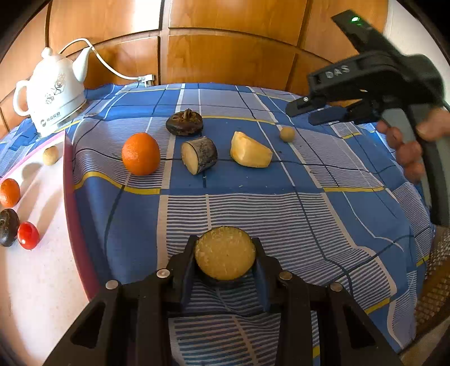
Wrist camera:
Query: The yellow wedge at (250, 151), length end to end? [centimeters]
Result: That's around 4.8cm.
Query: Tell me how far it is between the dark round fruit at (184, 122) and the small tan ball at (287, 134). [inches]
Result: It's about 5.8in.
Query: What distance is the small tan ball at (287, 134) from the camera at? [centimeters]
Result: Roughly 23.4cm from the viewpoint.
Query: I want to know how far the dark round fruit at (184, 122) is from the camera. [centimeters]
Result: It's 19.8cm away.
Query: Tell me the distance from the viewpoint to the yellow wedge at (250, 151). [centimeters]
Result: It's 17.5cm away.
